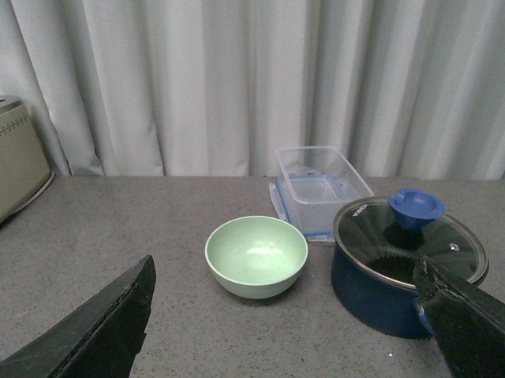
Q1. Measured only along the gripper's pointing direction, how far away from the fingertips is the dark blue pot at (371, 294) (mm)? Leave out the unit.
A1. 161

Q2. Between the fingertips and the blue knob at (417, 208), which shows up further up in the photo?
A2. the blue knob at (417, 208)

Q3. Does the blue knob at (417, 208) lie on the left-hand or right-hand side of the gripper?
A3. right

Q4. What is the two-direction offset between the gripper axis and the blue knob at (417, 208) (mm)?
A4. right 162 / down 107

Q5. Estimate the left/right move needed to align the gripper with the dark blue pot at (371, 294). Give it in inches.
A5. right 4.7

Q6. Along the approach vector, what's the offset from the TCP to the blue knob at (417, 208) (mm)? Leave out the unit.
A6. 198

